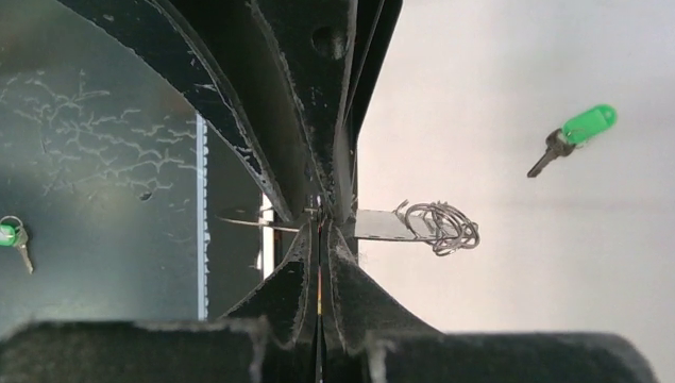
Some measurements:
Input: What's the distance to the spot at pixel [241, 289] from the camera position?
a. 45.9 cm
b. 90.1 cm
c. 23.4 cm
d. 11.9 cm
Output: a
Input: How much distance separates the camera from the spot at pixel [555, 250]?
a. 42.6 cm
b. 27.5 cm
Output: a
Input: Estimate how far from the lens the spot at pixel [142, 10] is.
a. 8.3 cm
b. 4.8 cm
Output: a
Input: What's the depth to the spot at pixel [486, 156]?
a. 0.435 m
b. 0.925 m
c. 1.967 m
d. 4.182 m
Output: a
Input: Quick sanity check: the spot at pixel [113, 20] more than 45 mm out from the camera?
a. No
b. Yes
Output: b
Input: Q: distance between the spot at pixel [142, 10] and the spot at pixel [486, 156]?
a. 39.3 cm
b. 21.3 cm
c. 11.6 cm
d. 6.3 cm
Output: a
